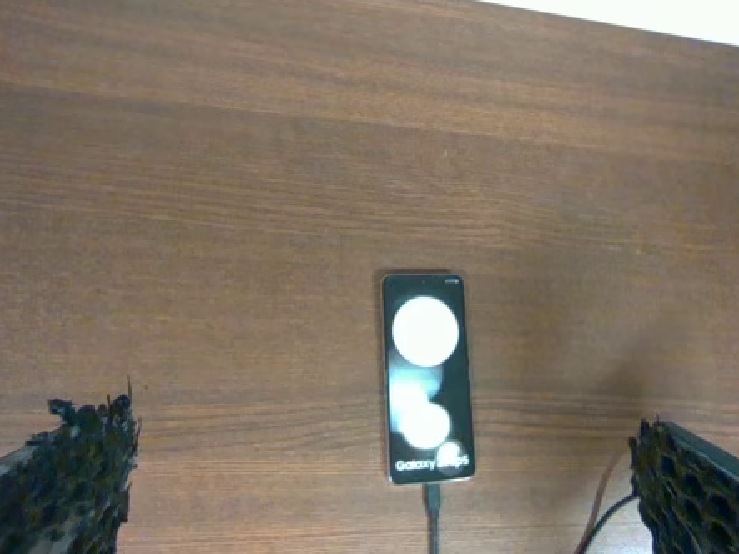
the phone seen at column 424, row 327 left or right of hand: Right.
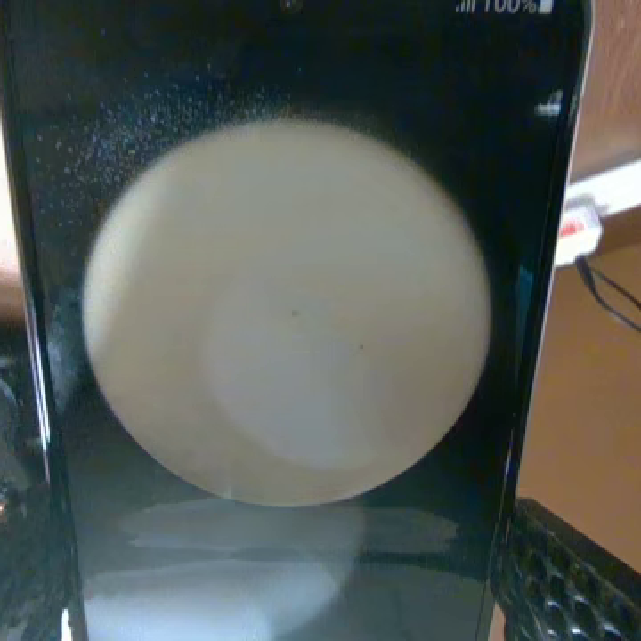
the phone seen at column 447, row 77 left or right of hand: Right.
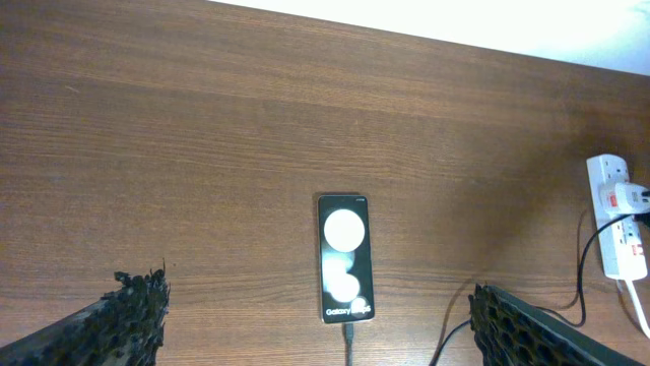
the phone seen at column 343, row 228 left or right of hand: Right.
